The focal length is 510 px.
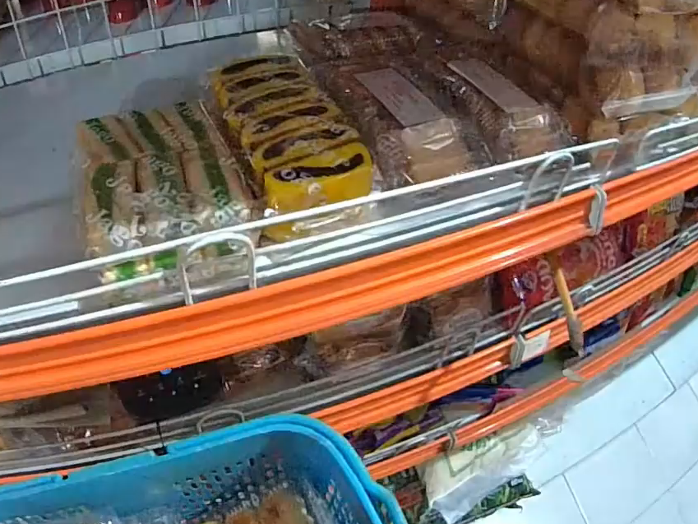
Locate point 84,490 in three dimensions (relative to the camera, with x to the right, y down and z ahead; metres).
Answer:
(-0.212, 0.206, 0.362)

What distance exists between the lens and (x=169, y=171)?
26.4cm

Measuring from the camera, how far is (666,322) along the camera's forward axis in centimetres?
114.8

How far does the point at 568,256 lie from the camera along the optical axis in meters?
0.519

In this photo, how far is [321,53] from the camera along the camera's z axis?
0.412 m

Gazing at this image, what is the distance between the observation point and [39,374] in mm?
241

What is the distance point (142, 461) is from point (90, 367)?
0.163 meters

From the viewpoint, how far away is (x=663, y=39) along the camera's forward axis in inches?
12.63

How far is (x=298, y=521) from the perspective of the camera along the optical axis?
424mm

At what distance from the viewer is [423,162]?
12.32 inches

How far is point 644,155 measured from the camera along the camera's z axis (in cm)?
38.9

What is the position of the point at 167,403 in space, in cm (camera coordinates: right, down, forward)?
(-14.5, 12.0, 39.0)

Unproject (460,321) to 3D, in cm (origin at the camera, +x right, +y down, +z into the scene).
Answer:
(10.6, 5.5, 46.3)
